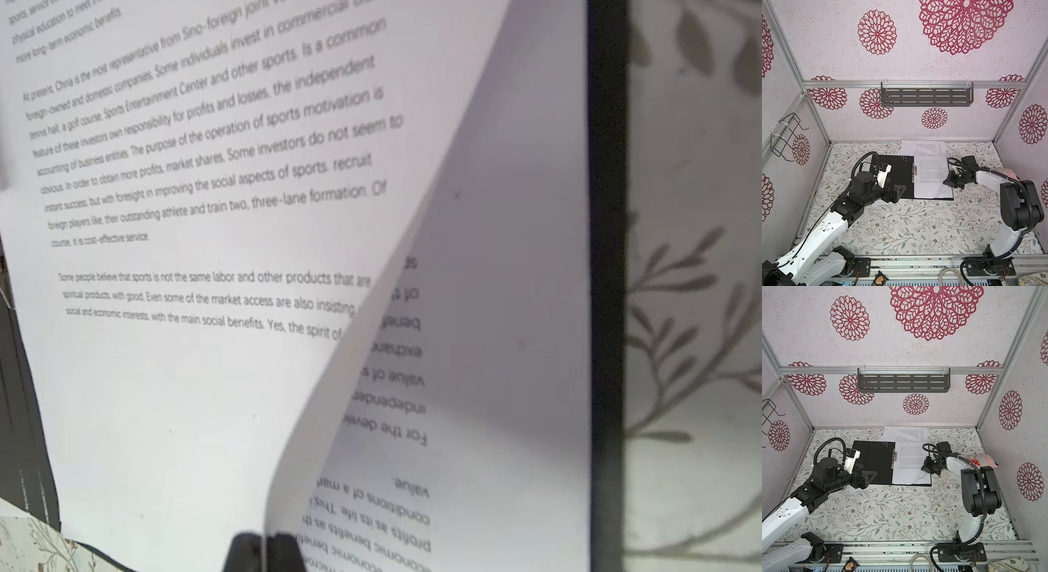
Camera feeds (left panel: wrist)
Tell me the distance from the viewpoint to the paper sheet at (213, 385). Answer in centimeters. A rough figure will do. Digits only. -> 15
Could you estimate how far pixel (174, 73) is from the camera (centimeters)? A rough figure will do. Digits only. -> 13
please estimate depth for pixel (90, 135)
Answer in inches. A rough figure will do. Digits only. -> 6
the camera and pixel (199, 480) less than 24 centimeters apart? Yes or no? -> yes
